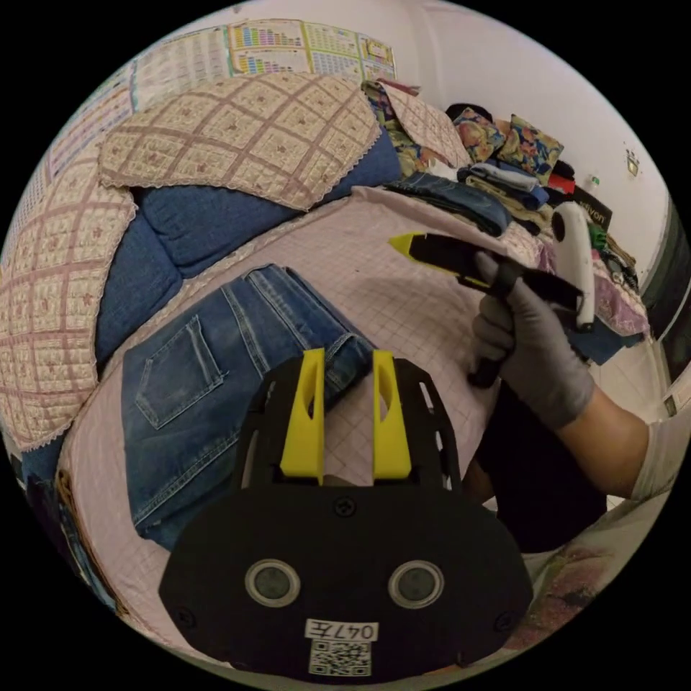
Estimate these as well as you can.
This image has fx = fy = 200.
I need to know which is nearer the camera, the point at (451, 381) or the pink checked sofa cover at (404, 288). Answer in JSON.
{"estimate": "point at (451, 381)"}
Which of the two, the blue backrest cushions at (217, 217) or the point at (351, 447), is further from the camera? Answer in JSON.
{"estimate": "blue backrest cushions at (217, 217)"}
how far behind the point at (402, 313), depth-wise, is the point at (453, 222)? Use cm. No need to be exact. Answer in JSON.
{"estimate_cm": 14}
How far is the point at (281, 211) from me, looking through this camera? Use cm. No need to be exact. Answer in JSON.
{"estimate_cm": 59}
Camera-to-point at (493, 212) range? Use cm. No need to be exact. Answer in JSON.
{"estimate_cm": 49}
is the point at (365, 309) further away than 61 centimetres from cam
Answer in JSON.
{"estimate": false}
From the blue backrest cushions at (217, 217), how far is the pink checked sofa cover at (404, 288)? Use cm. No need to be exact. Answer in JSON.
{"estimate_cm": 58}
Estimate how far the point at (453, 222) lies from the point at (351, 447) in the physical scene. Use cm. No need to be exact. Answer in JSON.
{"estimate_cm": 64}
